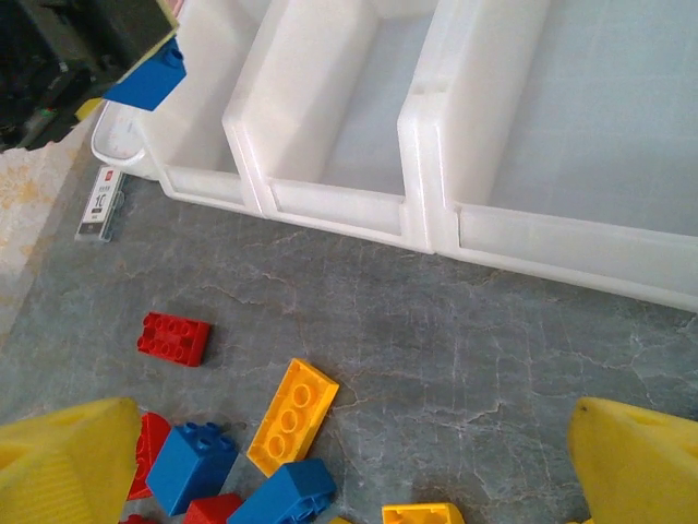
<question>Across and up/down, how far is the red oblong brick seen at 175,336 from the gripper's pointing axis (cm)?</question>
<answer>left by 12.9; down by 11.2</answer>
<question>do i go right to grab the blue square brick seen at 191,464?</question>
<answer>no</answer>
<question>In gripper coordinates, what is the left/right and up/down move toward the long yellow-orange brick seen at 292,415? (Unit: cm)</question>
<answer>left by 3.5; down by 11.7</answer>
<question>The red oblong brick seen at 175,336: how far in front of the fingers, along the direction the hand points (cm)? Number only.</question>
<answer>18.1</answer>
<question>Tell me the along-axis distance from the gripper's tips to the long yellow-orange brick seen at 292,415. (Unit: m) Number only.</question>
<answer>0.113</answer>
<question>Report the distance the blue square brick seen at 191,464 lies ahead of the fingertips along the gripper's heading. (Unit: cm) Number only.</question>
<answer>10.0</answer>
